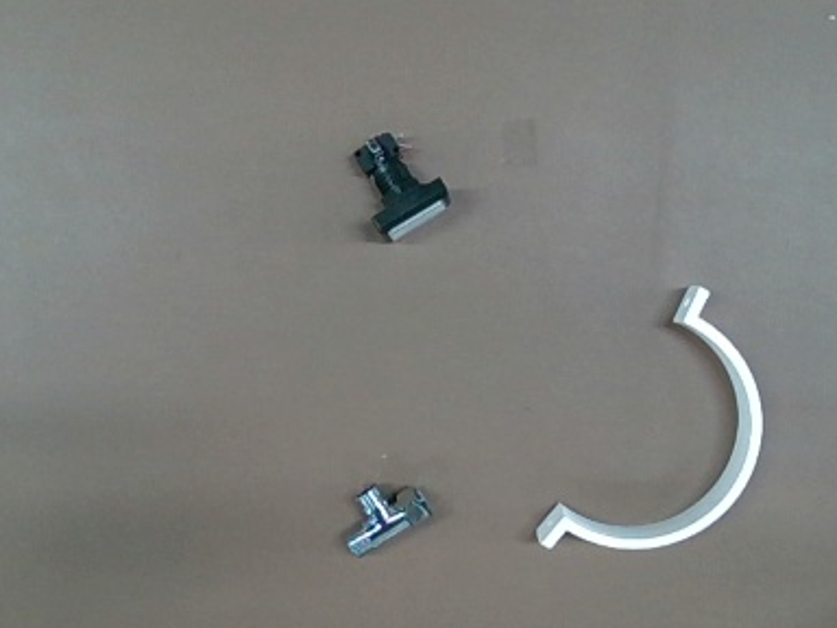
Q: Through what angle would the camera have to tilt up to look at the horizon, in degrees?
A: approx. 88 deg
